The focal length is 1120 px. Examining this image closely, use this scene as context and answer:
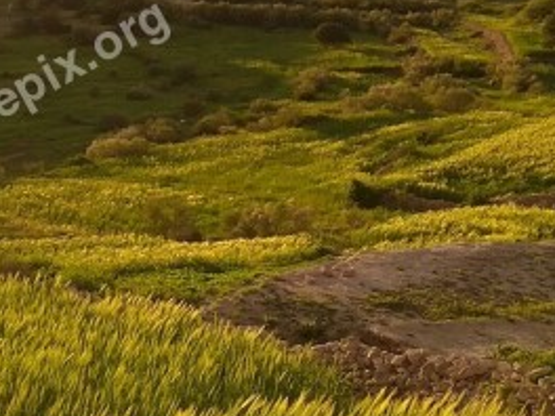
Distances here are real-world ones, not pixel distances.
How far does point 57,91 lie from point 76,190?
26408 mm

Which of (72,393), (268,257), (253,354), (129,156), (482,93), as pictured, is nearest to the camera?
(72,393)

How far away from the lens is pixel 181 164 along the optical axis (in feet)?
135

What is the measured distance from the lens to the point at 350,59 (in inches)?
2611

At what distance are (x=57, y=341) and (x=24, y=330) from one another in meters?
0.63

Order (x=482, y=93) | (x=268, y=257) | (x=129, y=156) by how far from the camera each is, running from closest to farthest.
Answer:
(x=268, y=257), (x=129, y=156), (x=482, y=93)

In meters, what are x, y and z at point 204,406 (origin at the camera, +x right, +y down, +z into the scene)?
(-0.59, 1.59, 9.06)

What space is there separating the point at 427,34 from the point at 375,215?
44.2 m

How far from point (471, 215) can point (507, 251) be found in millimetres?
6987

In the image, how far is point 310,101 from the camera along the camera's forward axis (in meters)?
54.6

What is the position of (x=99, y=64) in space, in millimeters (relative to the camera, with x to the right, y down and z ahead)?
(-10955, -8906, 68155)

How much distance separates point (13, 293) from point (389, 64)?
51906 mm

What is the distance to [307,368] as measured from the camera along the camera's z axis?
10.8 m

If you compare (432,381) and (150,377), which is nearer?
(150,377)

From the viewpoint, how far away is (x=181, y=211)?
3071 cm

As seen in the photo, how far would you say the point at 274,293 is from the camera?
15.9 meters

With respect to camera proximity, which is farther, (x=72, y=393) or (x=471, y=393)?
(x=471, y=393)

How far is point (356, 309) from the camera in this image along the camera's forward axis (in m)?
15.8

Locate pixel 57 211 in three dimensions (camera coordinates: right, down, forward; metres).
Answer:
(-6.34, 0.11, 31.90)

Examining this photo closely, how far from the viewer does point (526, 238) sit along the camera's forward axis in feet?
76.2

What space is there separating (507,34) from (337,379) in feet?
203

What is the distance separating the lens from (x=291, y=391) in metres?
10.1

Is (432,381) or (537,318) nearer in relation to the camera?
(432,381)
